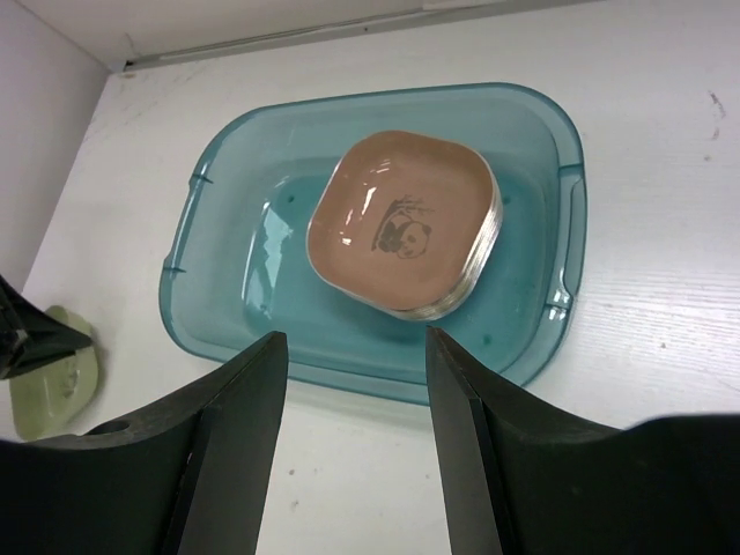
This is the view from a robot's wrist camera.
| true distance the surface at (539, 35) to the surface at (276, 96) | 312 mm |
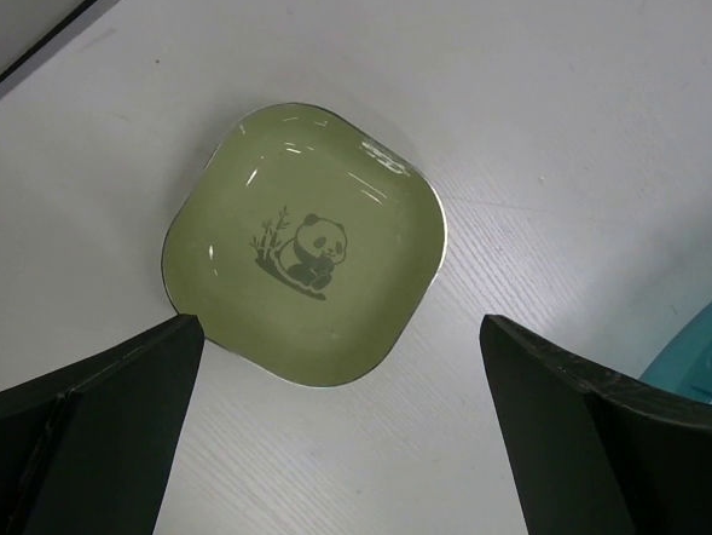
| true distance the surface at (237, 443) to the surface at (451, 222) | 202 mm |
